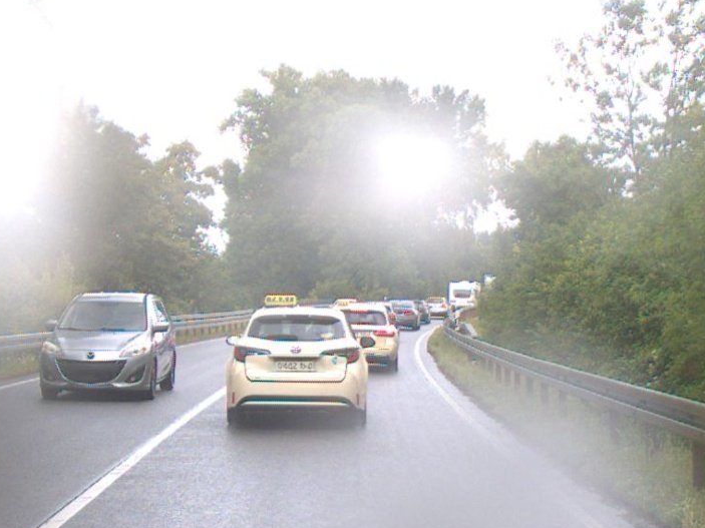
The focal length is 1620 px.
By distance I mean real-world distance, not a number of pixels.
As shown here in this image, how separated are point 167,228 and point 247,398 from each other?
168 ft

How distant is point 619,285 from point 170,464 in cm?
949

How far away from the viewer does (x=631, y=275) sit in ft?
76.7

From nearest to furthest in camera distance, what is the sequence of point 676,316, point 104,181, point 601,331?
1. point 676,316
2. point 601,331
3. point 104,181

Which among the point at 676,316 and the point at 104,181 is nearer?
the point at 676,316

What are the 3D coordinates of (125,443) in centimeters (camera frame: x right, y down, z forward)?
(-247, 187, 1754)

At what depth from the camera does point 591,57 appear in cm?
4852

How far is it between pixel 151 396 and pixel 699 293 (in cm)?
1051

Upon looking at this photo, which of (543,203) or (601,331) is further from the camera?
(543,203)

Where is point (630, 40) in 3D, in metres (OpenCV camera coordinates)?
(8.45, -6.47, 49.50)

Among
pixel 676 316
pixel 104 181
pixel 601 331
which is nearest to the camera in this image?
pixel 676 316

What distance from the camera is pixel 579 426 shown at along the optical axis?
19.0 metres

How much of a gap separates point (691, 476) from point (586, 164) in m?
36.6

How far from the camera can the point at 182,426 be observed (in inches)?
788

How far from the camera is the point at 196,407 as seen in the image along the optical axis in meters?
23.9

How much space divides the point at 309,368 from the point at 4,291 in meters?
20.6

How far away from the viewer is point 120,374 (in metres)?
25.2

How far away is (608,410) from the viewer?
745 inches

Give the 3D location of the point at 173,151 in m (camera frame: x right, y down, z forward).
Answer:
(-8.00, -4.76, 72.41)

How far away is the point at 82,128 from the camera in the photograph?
199 feet

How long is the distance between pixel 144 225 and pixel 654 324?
44.5 metres

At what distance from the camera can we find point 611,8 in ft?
161
